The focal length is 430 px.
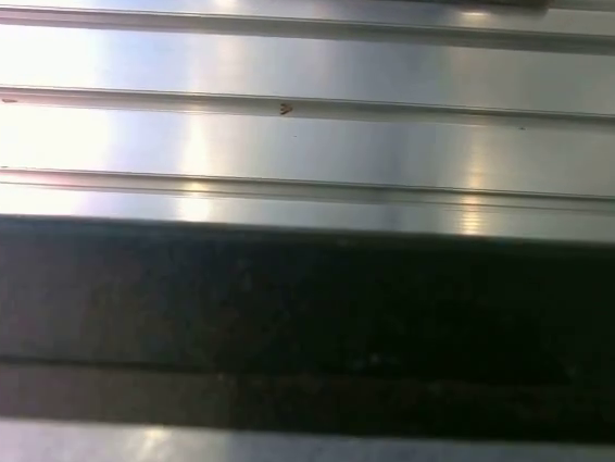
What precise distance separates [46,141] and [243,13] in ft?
0.370

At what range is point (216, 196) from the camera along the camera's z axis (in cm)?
20.1

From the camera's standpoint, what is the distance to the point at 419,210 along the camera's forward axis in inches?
7.74

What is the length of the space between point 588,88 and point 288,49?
14.7 centimetres

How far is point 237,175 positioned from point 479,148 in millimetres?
115

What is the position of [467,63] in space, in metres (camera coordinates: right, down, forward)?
(0.078, -0.082, 0.209)

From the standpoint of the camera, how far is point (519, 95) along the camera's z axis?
0.679 feet

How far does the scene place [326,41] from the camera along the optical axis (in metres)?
0.210

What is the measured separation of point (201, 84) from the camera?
0.208 metres

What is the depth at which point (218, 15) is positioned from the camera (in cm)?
21.0

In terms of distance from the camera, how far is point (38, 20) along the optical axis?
0.685 ft

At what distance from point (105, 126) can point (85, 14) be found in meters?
0.056

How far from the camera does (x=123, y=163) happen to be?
20.4 centimetres

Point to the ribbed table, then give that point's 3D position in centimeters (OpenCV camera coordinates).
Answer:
[314,67], at (0.3, -7.9, 20.9)

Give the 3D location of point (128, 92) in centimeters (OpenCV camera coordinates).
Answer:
(-8.5, -6.6, 20.6)
